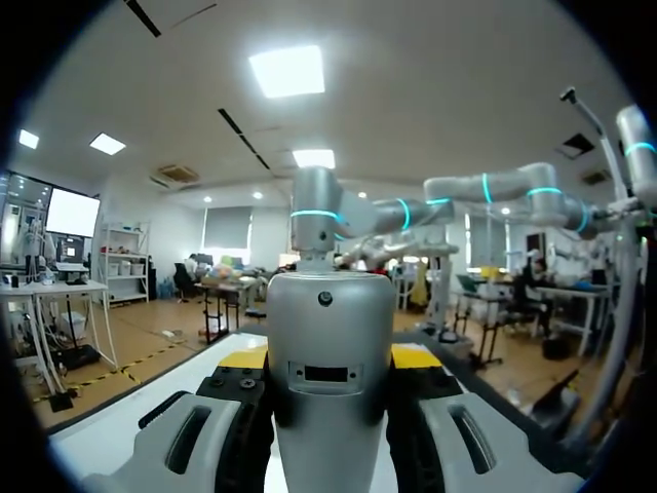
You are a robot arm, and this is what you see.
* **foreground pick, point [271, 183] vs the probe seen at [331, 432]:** The probe seen at [331, 432].
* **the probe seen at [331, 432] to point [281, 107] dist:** 2.56 m.
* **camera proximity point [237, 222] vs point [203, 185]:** Point [203, 185].
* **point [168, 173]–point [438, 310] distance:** 4.90 m.
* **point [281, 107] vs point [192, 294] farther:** Point [192, 294].
